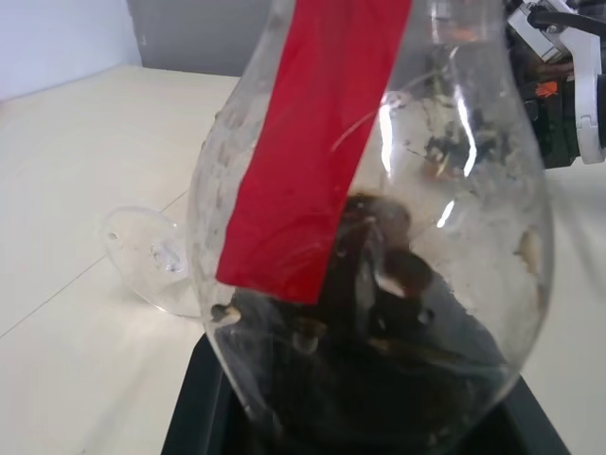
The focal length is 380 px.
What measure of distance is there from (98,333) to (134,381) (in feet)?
0.150

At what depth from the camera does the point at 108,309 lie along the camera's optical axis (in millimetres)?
234

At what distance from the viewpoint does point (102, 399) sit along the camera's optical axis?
18.7 cm

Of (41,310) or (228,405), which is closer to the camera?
(228,405)

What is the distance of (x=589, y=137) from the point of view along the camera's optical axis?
8.96 inches

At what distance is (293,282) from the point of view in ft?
0.238

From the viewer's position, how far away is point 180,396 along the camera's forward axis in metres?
0.064

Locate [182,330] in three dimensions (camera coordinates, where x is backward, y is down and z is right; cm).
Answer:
(-22.0, 6.1, -7.4)

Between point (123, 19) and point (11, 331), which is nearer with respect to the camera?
point (11, 331)

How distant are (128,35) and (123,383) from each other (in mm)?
812

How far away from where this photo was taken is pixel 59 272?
0.263 meters

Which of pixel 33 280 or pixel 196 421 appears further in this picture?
pixel 33 280

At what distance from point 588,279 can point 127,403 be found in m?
0.284

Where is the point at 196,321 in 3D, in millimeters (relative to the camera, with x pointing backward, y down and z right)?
(-225, 57, -67)

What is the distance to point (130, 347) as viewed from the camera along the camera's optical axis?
8.35 inches

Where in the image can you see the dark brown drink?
(380,378)

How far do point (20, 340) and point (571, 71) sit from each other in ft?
1.208

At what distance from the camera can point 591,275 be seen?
237mm
